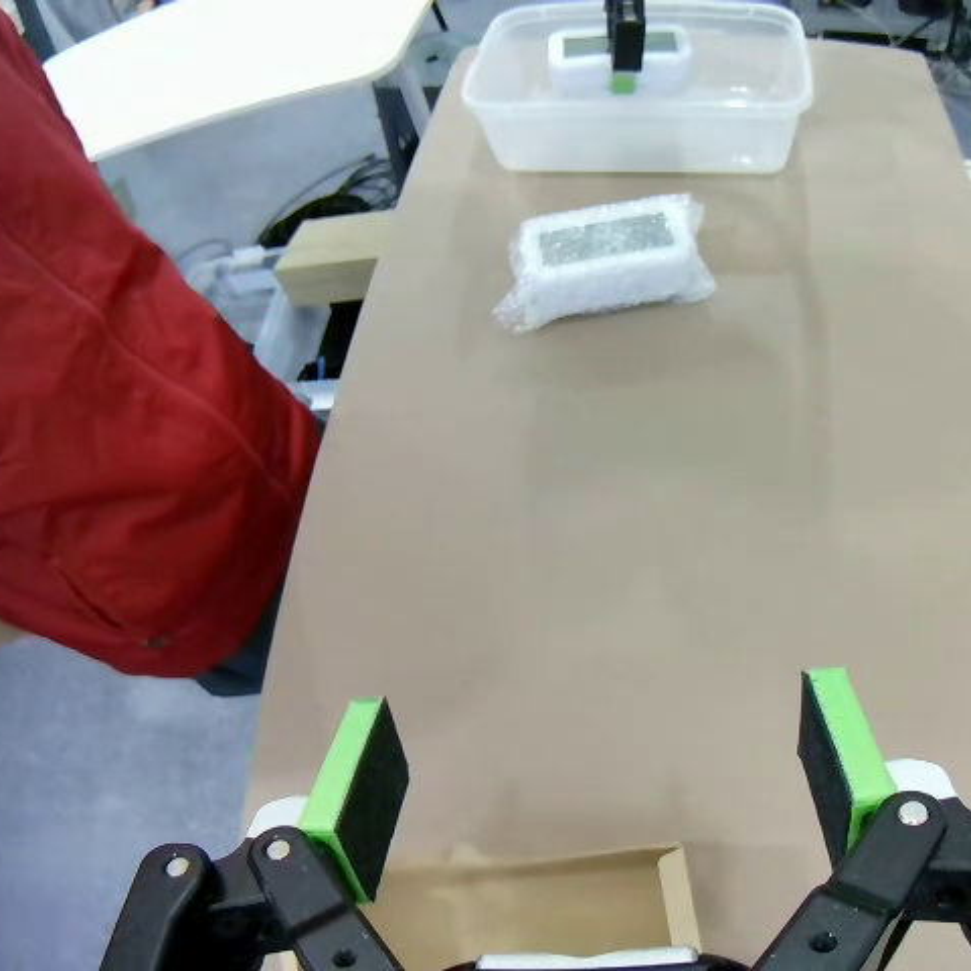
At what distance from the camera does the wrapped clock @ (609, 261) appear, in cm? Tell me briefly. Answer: From the lens, the wrapped clock @ (609, 261) is about 56.8 cm away.
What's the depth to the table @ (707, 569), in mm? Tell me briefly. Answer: The camera sees the table @ (707, 569) at a depth of 512 mm.
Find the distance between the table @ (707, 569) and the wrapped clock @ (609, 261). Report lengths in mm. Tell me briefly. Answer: As the crow flies, the table @ (707, 569) to the wrapped clock @ (609, 261) is 254 mm.
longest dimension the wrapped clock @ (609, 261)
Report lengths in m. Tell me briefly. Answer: Tip to tip, the wrapped clock @ (609, 261) measures about 0.153 m.
